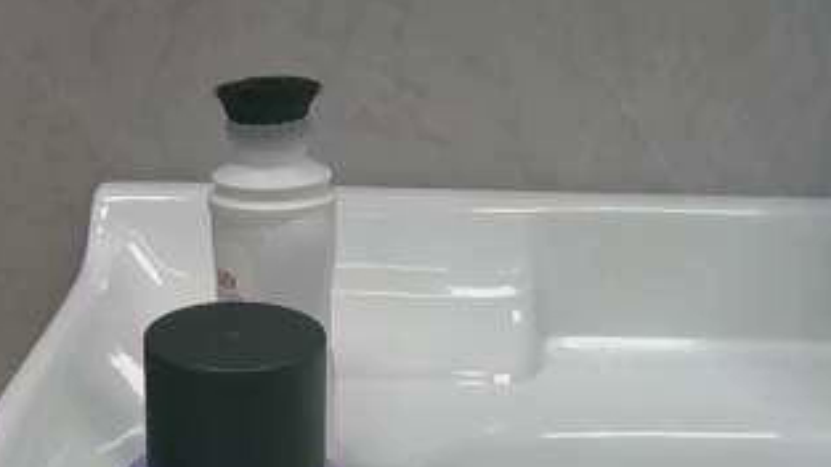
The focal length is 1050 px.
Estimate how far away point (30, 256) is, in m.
0.55
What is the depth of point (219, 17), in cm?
50.3
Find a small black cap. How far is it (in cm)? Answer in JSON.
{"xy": [269, 102], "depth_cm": 30.8}
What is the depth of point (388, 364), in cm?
47.9
